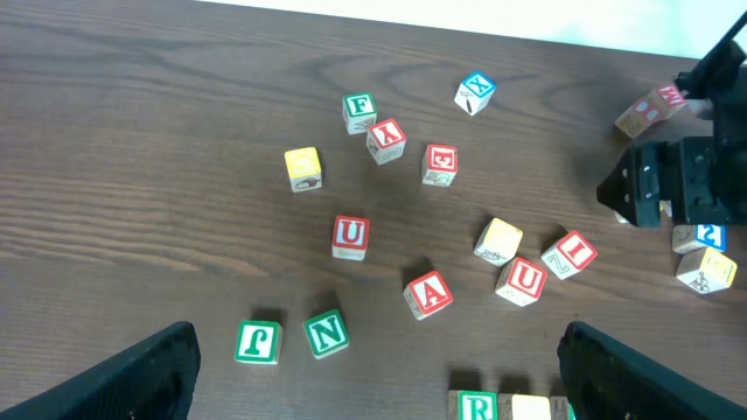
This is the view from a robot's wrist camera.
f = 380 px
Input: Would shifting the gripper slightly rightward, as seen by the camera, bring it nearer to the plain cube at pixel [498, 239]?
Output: yes
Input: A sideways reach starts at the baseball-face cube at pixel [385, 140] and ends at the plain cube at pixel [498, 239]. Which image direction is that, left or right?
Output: right
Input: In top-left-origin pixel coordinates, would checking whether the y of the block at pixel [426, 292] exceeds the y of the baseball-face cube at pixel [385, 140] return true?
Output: yes
